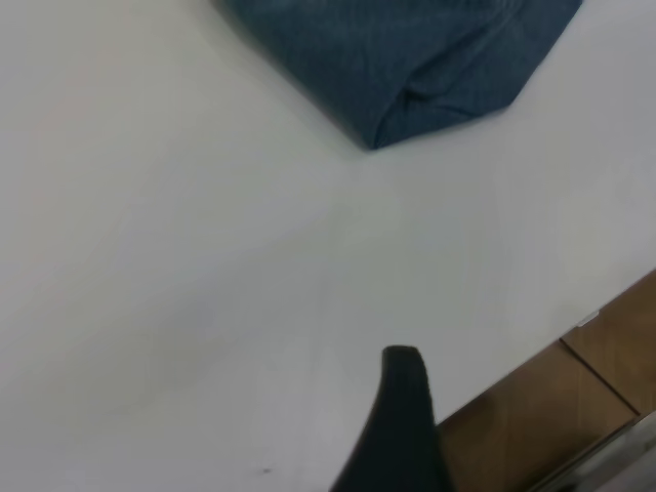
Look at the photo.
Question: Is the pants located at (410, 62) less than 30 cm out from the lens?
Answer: no

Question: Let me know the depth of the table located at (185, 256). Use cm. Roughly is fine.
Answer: 44 cm

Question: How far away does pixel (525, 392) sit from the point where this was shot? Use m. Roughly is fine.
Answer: 1.27 m

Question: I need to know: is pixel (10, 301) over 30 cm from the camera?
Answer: yes

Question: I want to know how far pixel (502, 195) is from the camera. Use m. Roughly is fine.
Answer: 0.47 m

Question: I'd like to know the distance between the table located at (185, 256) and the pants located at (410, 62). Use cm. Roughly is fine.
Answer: 22 cm

